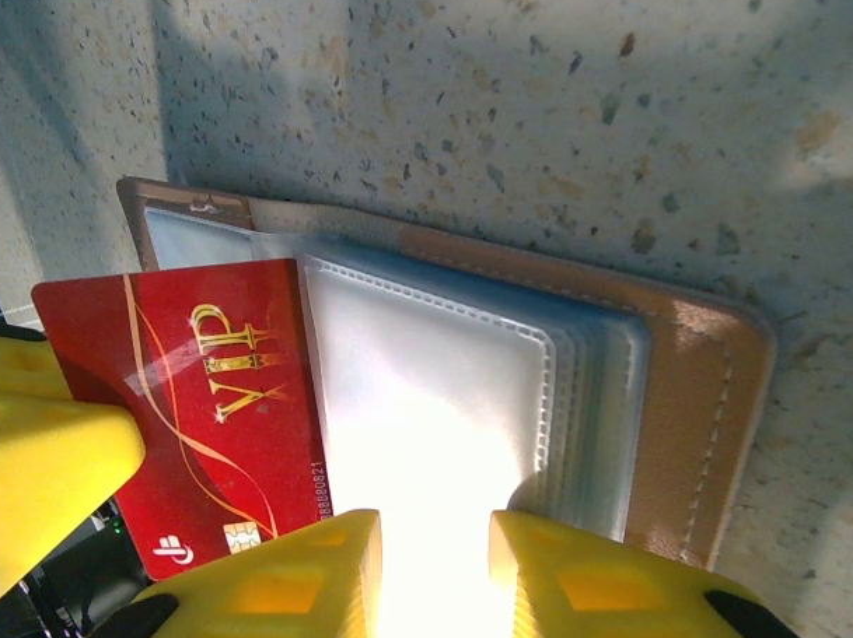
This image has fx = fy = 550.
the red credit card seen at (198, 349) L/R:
Left.
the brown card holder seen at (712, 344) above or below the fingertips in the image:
Above.
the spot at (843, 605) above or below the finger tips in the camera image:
Below.
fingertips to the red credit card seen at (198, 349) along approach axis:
3 centimeters.
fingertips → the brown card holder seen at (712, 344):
5 centimeters.
